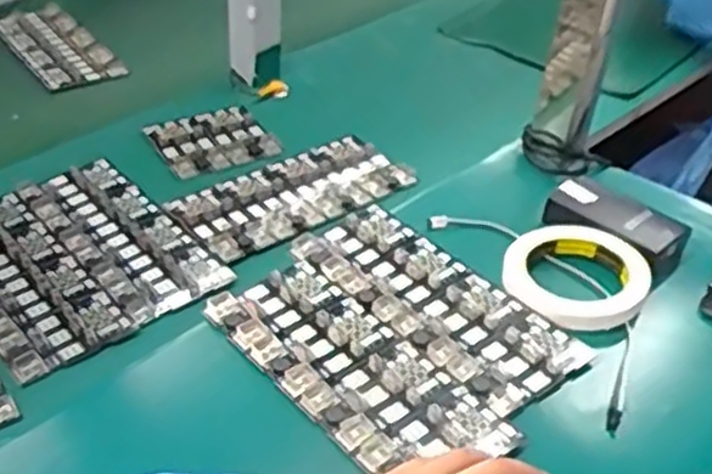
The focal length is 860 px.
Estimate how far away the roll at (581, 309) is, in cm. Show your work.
Endpoints: (501, 277), (652, 277)
Actual span ≈ 11.5 cm
Span in pixels = 652 - 501 = 151 px
Depth = focal length * actual span / span in pixels = 860 * 11.5 / 151 = 65.5 cm
